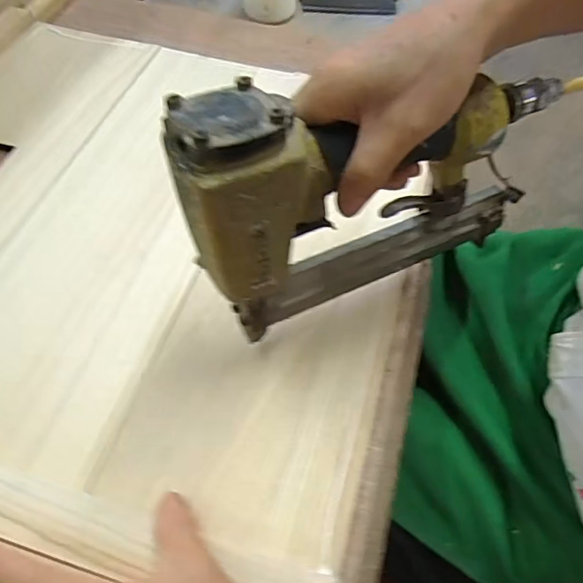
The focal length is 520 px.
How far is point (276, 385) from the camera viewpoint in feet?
1.130

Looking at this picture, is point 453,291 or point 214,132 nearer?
point 214,132

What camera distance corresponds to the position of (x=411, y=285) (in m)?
0.413

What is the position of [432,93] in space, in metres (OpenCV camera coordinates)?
(0.068, -0.095, 0.252)

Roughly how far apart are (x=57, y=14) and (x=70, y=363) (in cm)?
45.5

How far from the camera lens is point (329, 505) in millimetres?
309

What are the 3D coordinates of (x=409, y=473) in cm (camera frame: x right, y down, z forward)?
(8.7, 13.4, 38.7)

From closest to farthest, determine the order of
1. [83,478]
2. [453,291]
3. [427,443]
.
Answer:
1. [83,478]
2. [427,443]
3. [453,291]

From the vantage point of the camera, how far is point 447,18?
0.250 m

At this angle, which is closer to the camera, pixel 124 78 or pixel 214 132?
pixel 214 132

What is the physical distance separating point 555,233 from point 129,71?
450 mm

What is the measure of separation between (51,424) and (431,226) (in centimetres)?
28.2

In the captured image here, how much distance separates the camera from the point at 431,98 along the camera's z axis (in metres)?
0.254

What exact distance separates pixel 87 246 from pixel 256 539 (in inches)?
10.28

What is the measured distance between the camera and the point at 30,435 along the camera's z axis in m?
0.325

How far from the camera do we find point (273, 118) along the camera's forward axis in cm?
23.1

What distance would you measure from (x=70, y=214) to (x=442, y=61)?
32.5 cm

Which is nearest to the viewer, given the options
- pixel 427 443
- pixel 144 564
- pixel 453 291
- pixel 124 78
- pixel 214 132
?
pixel 214 132

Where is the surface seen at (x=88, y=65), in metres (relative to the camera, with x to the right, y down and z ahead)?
(-0.216, -0.240, 0.559)

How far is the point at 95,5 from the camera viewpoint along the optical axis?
618mm

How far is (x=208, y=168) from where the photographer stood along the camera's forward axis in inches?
8.98

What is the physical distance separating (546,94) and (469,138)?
7.7cm

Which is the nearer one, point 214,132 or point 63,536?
point 214,132
